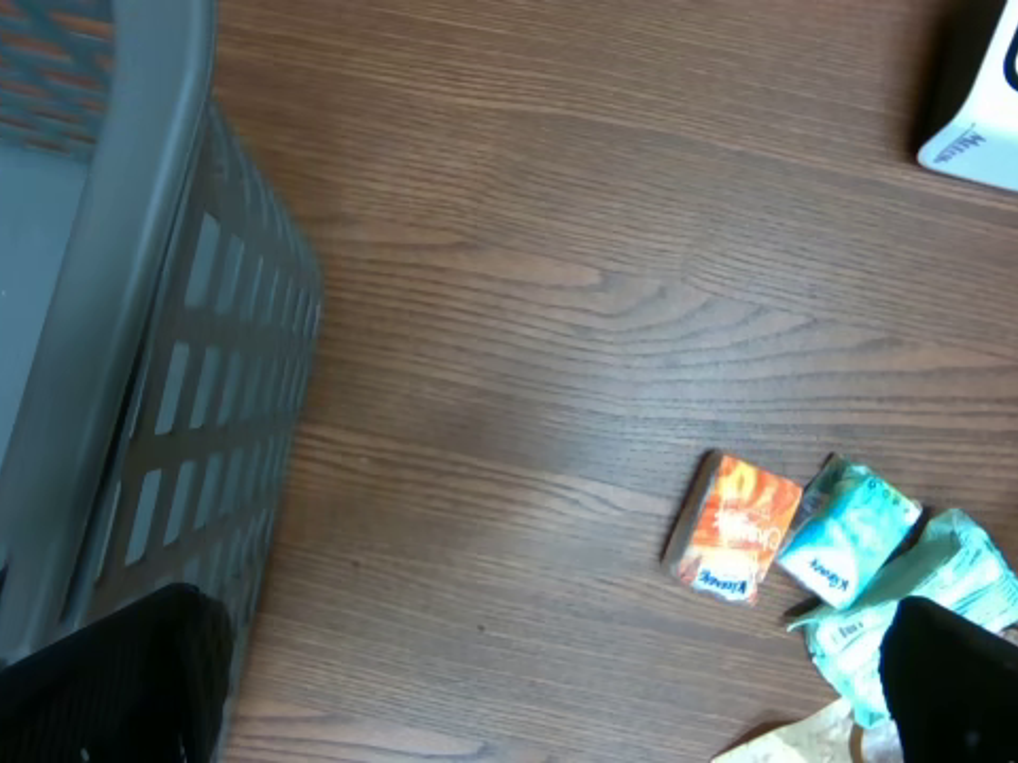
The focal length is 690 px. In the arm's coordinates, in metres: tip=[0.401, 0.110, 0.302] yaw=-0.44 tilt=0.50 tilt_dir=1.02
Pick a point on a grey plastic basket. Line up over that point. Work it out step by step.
Grey plastic basket: pixel (94, 272)
Where the gripper would land: (513, 463)
Error right in the picture ~ -0.075 m
Error up in the picture ~ 0.053 m
Picture right, in the arm's axes = (cos(yaw), sin(yaw)) = (cos(-0.44), sin(-0.44)) = (0.905, -0.426)
Picture up, in the arm's axes = (-sin(yaw), cos(yaw)) = (0.426, 0.905)
Move = error right * picture right + error up * picture up = -0.075 * (0.905, -0.426) + 0.053 * (0.426, 0.905) = (-0.045, 0.080) m
Goal = tip + move = (0.401, 0.110) + (-0.045, 0.080) = (0.356, 0.190) m
Length of the move = sqrt((-0.045)**2 + 0.080**2) = 0.092 m
Lined up already (within 0.02 m)? 0.092 >= 0.02, so no
